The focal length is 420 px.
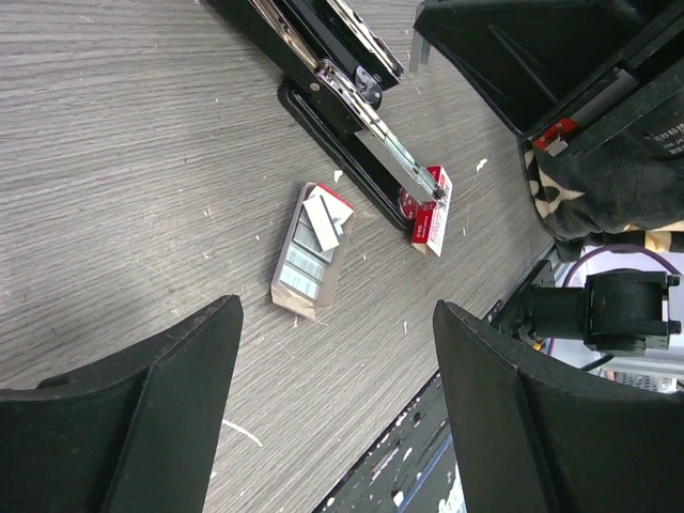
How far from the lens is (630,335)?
0.414 meters

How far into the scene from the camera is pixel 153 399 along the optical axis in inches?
3.12

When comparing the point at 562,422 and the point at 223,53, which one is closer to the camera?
the point at 562,422

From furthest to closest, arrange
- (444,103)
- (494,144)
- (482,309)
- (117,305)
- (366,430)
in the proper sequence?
(494,144) > (482,309) > (444,103) > (366,430) > (117,305)

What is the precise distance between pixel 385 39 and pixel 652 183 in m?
0.349

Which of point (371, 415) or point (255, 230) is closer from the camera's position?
point (255, 230)

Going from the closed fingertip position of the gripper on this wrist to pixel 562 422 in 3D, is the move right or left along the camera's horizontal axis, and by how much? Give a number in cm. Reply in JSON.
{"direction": "right", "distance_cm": 3.6}

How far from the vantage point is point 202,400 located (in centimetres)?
10.7

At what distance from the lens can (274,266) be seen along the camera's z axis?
0.249 metres

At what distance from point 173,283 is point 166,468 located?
0.431 ft

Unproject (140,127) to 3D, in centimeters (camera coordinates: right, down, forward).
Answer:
(-9.5, -6.2, 19.6)

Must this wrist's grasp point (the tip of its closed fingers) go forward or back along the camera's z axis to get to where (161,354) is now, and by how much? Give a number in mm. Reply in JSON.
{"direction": "back", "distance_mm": 59}

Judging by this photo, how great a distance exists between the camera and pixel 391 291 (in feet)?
1.088

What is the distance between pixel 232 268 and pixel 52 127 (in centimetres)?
10.2

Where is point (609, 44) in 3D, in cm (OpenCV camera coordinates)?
(11.0, -8.8, 17.0)

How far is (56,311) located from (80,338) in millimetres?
15

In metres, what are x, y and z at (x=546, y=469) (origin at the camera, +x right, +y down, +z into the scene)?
(0.033, 0.035, 0.068)

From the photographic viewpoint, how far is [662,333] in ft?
1.296

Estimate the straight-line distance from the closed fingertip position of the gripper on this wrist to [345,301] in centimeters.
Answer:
14.4

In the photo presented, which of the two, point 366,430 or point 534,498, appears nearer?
point 534,498

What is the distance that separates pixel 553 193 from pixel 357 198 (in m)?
0.356

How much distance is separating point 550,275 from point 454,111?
0.294 meters

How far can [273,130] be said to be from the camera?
0.832 feet

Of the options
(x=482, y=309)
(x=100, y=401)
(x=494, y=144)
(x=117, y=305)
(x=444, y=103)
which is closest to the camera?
(x=100, y=401)

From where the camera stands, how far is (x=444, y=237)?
0.394 meters

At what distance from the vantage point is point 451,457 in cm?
37.6

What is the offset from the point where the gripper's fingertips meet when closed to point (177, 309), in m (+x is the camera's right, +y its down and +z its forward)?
(-0.079, 0.008, 0.056)
